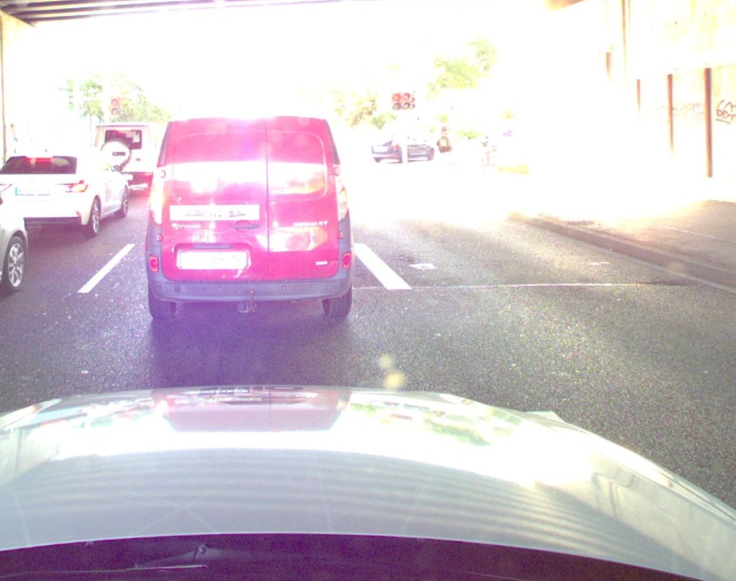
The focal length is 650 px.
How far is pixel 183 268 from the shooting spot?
16.6 feet

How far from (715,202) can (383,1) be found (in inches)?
381

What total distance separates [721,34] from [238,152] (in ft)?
35.6

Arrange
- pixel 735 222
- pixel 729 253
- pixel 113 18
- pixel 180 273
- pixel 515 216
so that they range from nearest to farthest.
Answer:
1. pixel 180 273
2. pixel 729 253
3. pixel 735 222
4. pixel 515 216
5. pixel 113 18

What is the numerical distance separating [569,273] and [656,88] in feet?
27.9

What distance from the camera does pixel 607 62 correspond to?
1571 cm

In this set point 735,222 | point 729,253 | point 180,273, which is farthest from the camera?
point 735,222

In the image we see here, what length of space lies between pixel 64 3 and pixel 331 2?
7580mm

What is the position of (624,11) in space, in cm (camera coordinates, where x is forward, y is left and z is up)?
(1494, -562, 622)

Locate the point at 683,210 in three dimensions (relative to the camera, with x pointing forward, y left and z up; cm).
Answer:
(1189, -501, 142)

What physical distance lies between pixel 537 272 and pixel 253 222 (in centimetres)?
388

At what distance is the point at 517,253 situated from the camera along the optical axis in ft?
29.6

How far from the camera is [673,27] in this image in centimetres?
1349

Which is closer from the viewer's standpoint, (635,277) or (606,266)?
(635,277)

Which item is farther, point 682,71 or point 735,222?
point 682,71

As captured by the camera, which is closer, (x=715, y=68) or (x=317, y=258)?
(x=317, y=258)

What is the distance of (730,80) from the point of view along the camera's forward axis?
12.3 meters

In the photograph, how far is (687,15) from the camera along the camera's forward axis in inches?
516

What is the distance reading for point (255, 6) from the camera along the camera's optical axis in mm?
17467

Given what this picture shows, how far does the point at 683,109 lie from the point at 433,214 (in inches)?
211

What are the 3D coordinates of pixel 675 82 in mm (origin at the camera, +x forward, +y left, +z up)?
(13712, -5940, 4163)

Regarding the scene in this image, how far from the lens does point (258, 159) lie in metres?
5.03

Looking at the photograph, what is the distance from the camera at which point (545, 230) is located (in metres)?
11.1
